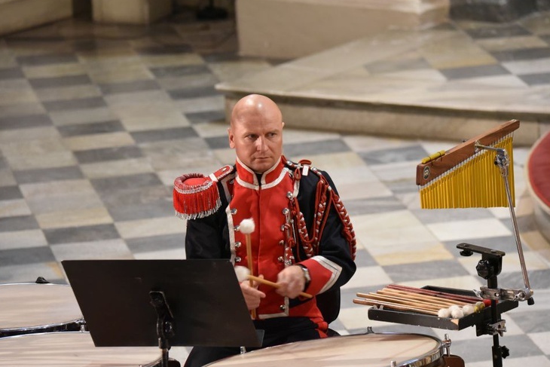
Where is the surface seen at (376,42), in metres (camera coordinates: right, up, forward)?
(0.79, 1.09, 18.33)

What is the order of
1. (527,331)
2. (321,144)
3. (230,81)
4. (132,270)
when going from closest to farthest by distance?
(132,270) → (527,331) → (321,144) → (230,81)

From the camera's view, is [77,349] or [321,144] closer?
[77,349]

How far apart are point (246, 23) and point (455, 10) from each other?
6.19 feet

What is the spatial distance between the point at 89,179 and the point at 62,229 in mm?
1617

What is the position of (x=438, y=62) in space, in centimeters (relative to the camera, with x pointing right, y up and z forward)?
(119, 88, 1722)

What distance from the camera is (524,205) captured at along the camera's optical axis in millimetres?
12800

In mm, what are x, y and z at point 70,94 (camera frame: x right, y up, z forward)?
(-1574, 684, 18199)

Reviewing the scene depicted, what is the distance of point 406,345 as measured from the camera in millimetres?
6552

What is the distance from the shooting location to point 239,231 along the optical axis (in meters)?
7.31

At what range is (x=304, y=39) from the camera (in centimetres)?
1975

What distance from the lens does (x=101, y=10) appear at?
22.7 metres

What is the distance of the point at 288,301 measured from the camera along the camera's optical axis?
736 cm

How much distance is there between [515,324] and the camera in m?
10.1

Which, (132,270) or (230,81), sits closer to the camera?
(132,270)

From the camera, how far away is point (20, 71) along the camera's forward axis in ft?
64.3

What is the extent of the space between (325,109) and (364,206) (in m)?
2.97

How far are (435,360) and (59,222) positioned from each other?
6776mm

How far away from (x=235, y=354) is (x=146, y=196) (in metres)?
6.95

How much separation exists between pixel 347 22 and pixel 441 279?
854 cm

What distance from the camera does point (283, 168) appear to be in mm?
7504

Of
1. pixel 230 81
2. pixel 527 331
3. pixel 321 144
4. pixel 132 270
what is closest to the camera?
pixel 132 270

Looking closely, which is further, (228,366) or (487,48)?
(487,48)
